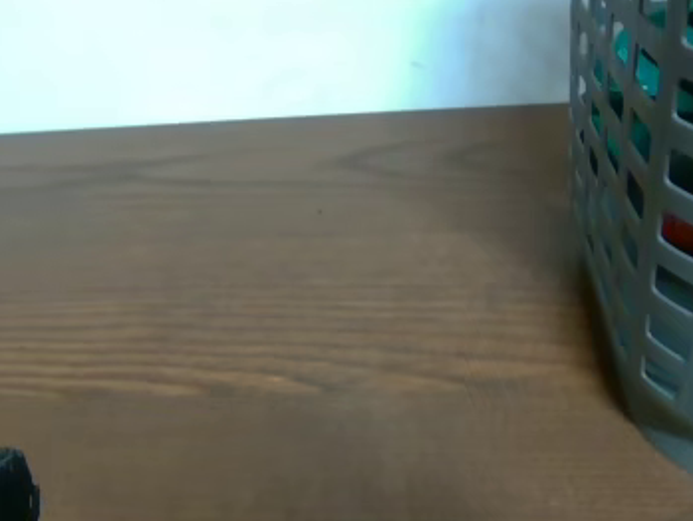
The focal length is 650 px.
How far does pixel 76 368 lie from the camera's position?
359mm

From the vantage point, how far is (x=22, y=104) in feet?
2.064

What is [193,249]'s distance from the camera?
449mm

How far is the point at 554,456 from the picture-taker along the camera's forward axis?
291mm

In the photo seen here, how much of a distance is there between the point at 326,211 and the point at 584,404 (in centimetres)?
23.4

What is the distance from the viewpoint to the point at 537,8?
561 mm

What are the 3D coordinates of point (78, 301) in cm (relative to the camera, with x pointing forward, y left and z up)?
(40.9, 17.1, -2.6)

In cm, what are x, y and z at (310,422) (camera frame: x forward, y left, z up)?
(31.6, 1.8, -7.9)

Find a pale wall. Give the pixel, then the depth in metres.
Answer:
[199,0], 0.566 metres

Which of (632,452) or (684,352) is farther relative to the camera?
(632,452)

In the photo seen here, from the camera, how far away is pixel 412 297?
0.389 metres

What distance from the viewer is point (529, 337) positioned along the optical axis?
1.163ft

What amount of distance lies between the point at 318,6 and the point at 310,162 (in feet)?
0.464

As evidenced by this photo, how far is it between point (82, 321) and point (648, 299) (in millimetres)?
315

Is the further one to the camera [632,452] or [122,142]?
[122,142]

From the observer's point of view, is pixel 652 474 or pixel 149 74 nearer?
pixel 652 474

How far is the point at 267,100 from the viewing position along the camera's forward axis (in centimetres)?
62.0

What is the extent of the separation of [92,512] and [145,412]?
58mm
